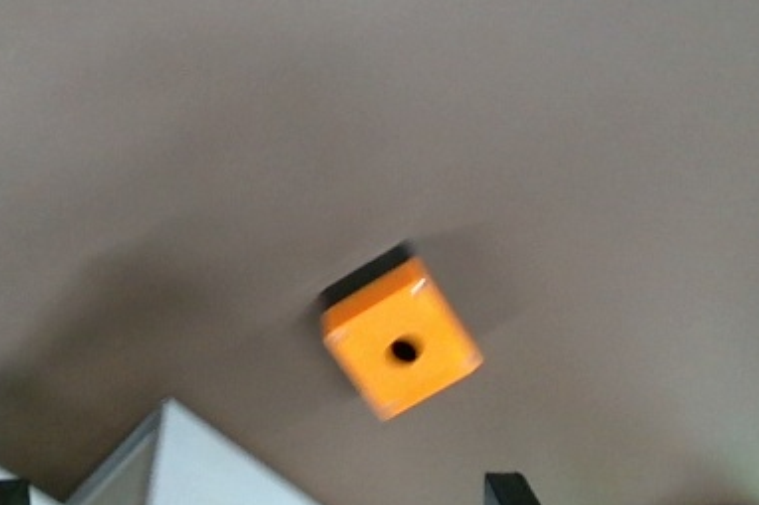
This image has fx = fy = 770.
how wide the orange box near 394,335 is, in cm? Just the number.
8.0
